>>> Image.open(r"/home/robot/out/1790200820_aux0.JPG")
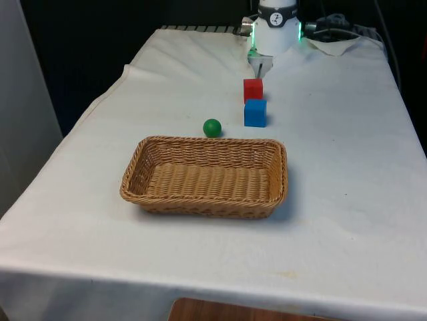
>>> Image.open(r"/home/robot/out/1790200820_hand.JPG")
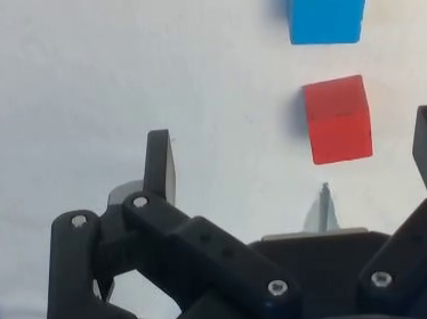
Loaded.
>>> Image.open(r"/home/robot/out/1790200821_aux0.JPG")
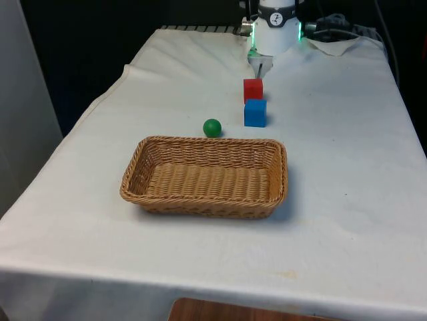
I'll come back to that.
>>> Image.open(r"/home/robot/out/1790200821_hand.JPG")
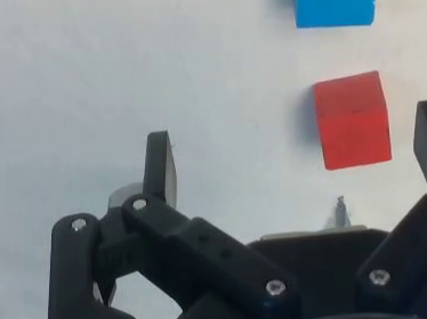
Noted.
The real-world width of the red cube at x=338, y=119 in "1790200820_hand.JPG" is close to 0.047 m.
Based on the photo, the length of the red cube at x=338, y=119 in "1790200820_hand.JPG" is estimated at 0.067 m.
